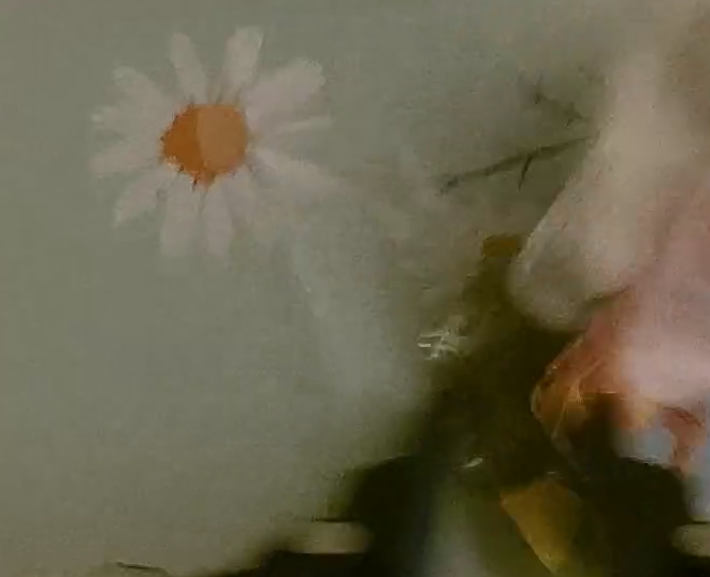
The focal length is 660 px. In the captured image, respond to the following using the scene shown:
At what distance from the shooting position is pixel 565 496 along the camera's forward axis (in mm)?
129

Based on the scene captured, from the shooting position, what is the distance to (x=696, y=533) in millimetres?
77

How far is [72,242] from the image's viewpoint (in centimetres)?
12.9

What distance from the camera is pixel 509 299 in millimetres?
139

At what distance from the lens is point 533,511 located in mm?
128

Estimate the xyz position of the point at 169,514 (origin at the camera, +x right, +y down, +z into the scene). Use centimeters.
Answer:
(-3.7, 4.2, 11.9)

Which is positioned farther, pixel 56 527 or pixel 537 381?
pixel 537 381

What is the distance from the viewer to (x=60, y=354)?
0.123 metres

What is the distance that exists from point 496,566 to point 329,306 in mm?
63

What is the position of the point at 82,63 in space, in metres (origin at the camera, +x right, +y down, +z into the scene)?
(-0.066, -0.050, 0.139)

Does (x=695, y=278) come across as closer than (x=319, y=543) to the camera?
No

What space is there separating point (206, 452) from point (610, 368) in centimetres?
8.1

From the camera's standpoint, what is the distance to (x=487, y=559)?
0.124 metres

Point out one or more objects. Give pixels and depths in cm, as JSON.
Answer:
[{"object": "crumpled shiny wrapper", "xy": [527, 432], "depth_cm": 13.2}]

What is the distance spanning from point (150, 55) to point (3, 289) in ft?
0.201

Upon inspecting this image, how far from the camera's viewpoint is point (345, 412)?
129 mm

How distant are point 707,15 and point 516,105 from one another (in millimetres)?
58

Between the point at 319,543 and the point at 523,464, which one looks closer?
the point at 319,543
